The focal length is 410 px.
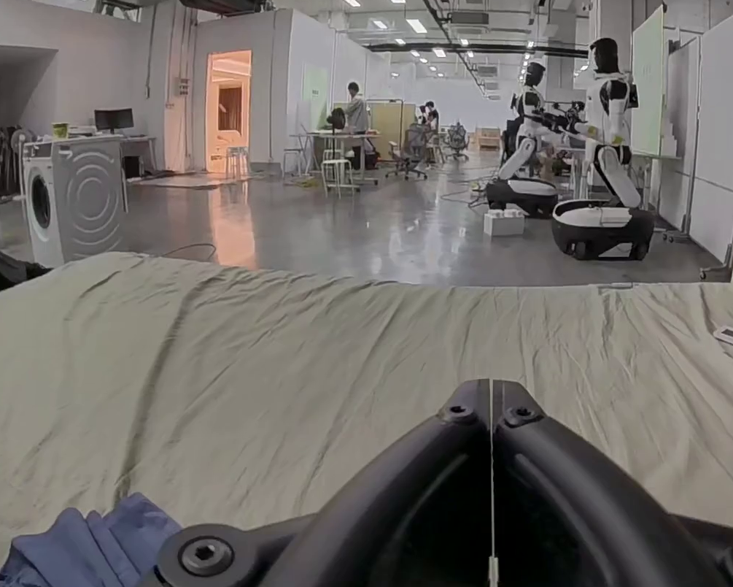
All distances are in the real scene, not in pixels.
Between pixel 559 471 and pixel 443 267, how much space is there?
105.22 inches

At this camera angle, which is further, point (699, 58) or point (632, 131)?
point (632, 131)

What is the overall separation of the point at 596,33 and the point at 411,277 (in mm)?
4731

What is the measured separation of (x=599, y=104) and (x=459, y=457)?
288.9cm

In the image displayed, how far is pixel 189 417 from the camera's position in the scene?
1.842 feet

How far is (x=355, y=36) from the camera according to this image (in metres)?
6.961

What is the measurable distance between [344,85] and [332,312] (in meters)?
7.325

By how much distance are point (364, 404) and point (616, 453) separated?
1.123 feet

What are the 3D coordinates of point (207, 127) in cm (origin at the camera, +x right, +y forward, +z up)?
(-317.6, 724.3, 290.1)

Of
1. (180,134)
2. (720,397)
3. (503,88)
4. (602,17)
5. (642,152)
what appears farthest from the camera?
(180,134)

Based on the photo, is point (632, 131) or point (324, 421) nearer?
point (324, 421)

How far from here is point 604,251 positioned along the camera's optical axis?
242.5 cm

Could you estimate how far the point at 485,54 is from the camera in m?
6.187

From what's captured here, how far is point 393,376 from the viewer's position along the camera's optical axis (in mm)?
653

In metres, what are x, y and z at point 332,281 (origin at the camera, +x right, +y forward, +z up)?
(-0.084, 1.046, 0.028)

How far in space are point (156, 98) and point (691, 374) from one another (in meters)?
8.390

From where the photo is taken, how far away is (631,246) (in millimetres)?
2376

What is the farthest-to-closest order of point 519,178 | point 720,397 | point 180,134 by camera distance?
1. point 180,134
2. point 519,178
3. point 720,397

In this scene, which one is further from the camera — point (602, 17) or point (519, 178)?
point (602, 17)

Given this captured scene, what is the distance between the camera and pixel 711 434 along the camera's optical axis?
0.394 m

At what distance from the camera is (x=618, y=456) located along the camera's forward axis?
0.419 m

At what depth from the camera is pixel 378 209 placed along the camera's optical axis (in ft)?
14.837

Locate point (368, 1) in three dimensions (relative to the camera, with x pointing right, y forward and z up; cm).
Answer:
(-29.5, 664.5, 546.3)
